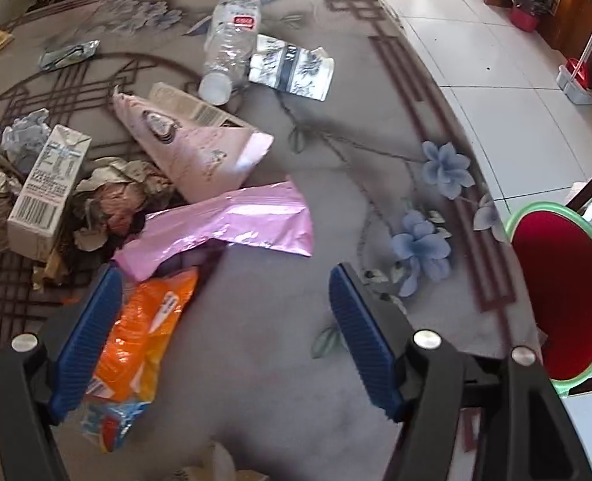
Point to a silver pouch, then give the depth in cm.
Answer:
[291, 66], 32.7 cm

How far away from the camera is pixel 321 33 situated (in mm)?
412

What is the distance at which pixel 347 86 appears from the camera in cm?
36.8

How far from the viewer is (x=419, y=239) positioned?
0.971ft

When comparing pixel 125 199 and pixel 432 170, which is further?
pixel 432 170

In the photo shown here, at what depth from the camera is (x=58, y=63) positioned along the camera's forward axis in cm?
37.3

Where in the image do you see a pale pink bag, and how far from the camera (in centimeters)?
(194,148), 26.9 centimeters

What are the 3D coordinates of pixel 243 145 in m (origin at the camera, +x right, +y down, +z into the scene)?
(-0.040, -0.073, 0.269)

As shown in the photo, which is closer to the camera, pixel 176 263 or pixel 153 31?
pixel 176 263

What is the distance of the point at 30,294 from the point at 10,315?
3.0 centimetres

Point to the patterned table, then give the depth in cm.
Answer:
(288,395), 24.2 cm

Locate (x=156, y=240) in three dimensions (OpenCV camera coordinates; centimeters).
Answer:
(-9.3, 0.2, 23.1)

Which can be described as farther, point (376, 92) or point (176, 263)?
point (376, 92)

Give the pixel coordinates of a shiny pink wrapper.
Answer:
(229,230)

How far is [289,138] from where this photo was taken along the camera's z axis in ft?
1.100

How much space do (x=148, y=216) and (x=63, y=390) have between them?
18.6cm

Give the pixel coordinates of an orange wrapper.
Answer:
(141, 336)

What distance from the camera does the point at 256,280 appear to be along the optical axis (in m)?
0.278

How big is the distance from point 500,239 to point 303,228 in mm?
187

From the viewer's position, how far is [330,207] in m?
0.306

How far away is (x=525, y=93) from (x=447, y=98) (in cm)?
53.2

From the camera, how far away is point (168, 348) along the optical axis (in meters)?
0.251
